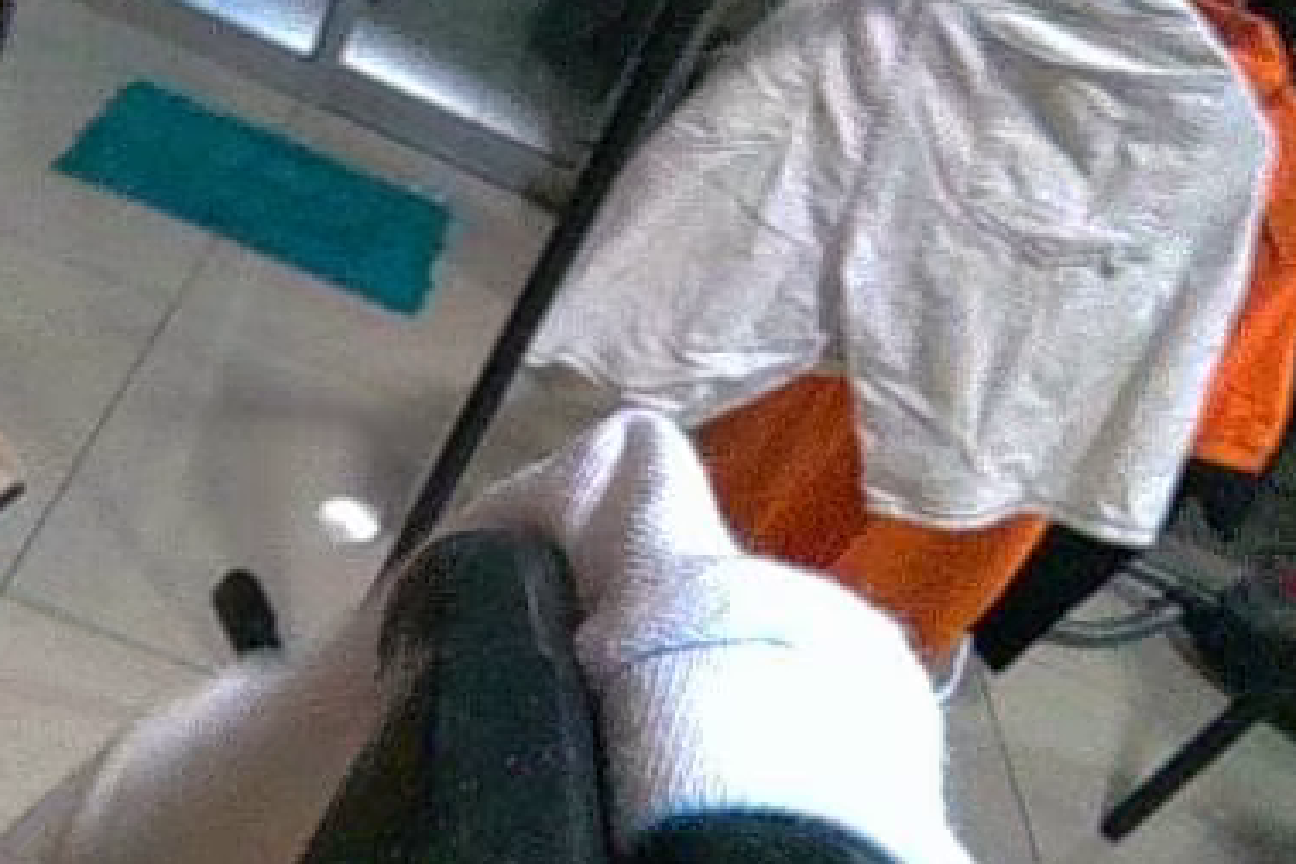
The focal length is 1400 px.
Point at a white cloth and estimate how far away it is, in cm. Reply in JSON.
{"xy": [961, 186], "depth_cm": 103.1}
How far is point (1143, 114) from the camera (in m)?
0.986
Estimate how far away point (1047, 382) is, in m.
1.050
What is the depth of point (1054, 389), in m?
1.051
